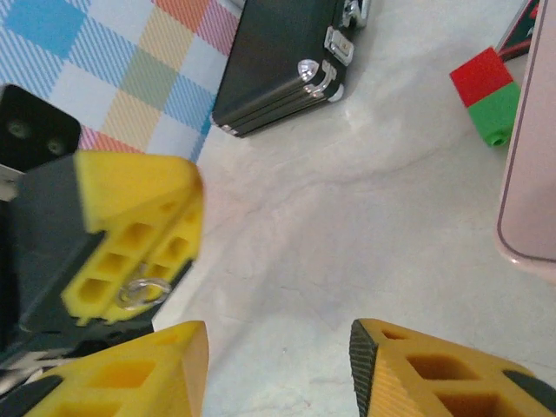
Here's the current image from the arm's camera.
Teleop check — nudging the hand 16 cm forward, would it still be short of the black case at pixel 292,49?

Yes

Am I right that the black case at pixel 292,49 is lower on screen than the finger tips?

No

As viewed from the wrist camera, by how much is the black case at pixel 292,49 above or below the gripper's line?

Up: 6.5 cm

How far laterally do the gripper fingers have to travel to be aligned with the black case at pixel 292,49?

Right: 1.7 cm

